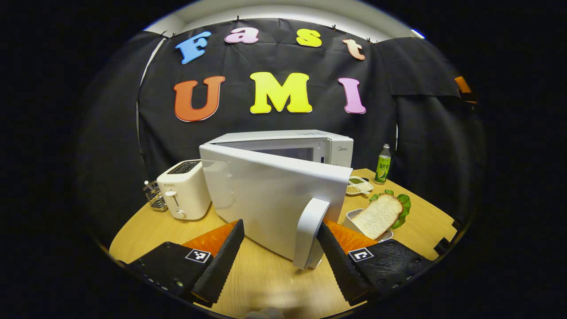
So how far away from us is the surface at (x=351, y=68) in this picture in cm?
~66.4 cm.
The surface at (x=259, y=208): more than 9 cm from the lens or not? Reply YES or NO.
YES.
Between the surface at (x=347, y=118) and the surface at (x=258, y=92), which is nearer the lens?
The surface at (x=258, y=92).
